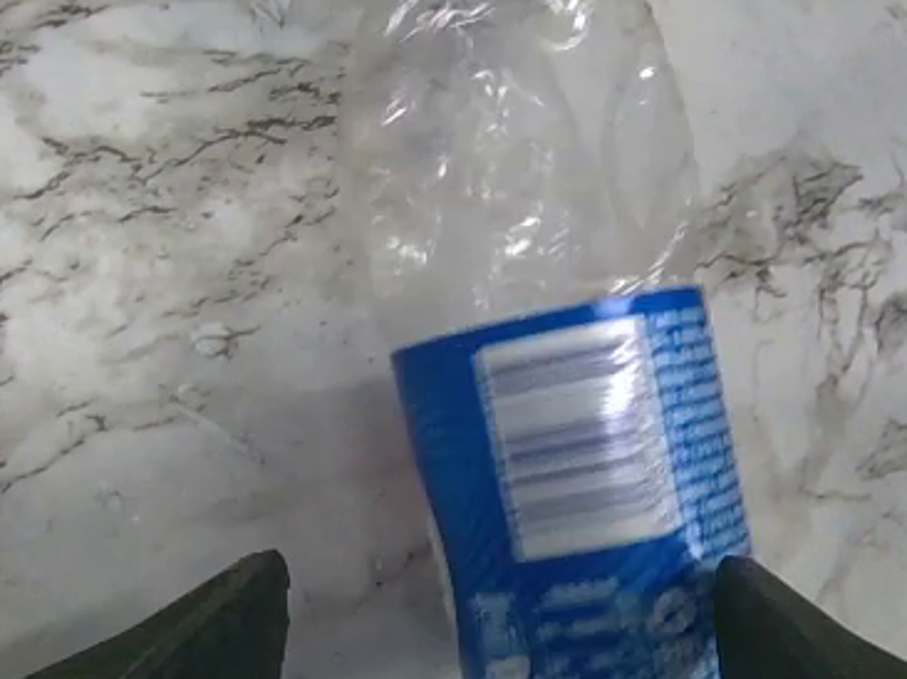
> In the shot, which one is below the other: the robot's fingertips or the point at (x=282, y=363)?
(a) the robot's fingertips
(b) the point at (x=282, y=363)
(a)
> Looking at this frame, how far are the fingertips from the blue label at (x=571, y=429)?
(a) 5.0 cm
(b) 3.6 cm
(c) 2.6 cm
(c)
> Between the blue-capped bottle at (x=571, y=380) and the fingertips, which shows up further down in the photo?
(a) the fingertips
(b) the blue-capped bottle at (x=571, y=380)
(a)
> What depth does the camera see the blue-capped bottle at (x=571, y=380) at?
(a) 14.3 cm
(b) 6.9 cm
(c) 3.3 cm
(a)
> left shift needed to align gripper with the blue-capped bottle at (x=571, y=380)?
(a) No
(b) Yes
(a)
